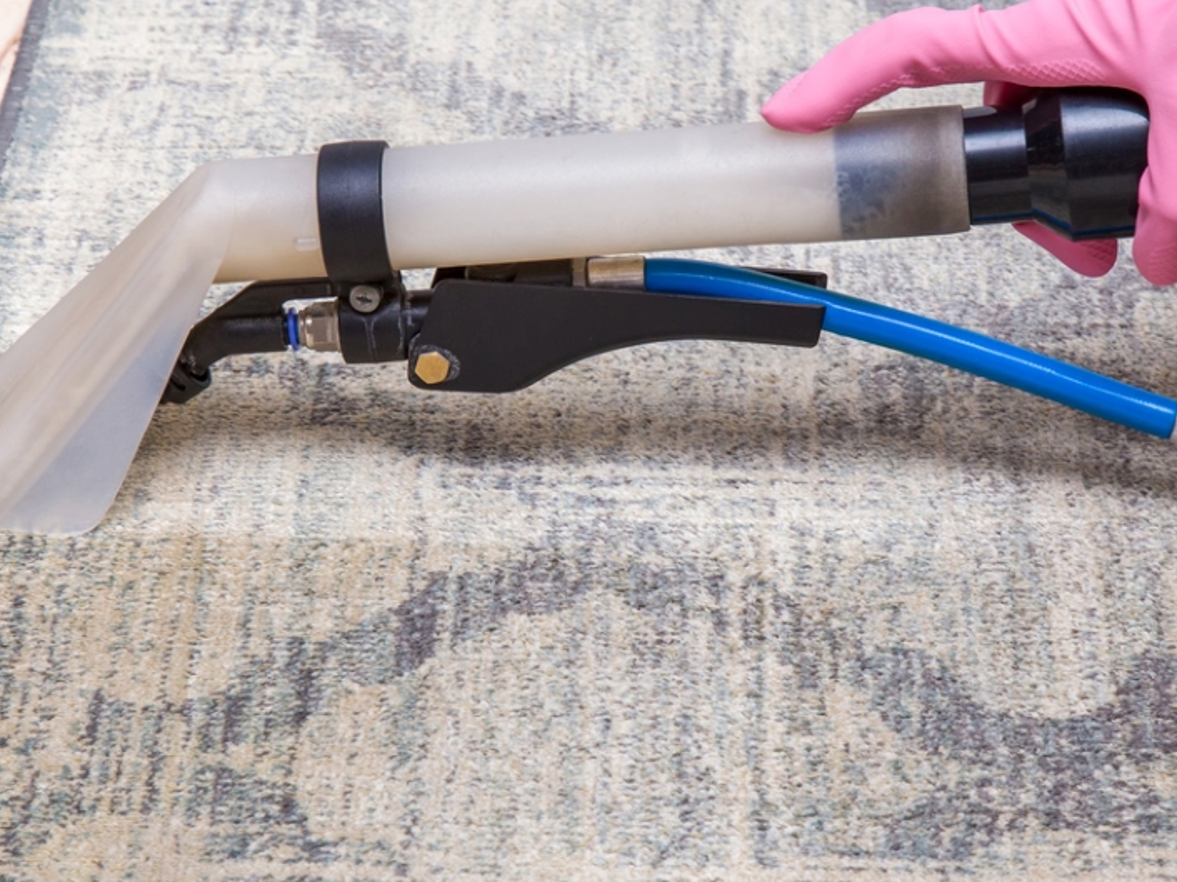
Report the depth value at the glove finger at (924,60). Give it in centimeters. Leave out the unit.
85.2
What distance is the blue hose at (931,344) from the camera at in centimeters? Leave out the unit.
89.5
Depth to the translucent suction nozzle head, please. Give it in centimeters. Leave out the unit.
90.0
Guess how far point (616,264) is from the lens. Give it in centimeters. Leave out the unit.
90.1
